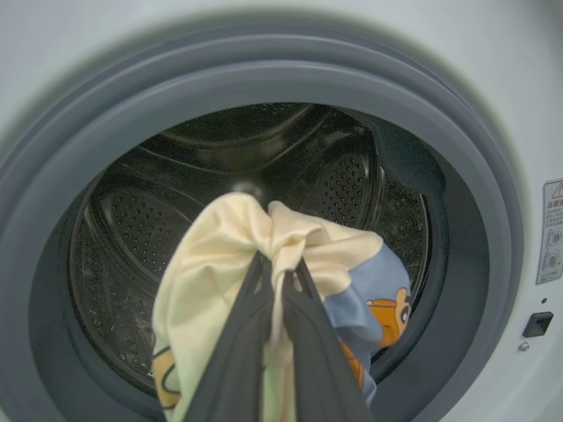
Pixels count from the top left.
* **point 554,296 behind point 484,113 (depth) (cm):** 6.9
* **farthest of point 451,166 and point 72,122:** point 451,166
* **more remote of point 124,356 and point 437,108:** point 124,356
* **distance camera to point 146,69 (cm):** 10.3
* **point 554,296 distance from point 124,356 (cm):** 35.9
